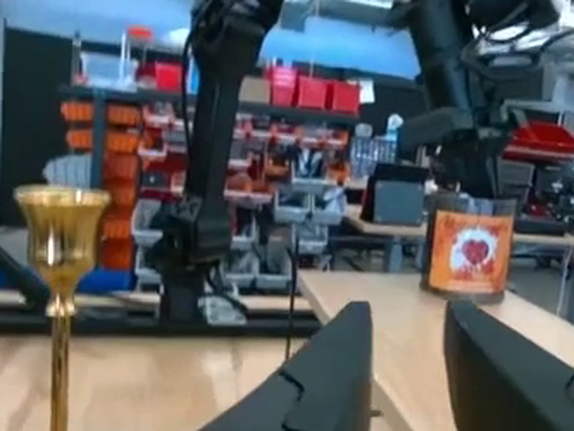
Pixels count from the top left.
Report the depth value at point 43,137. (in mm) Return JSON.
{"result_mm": 3698}

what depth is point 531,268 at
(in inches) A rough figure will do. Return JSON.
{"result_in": 168}

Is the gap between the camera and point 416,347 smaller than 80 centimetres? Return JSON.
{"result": true}

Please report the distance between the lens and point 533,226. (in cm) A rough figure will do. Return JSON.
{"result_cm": 256}

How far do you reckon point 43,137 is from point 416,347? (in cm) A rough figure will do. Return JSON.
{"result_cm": 375}

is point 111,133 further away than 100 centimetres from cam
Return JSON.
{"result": true}

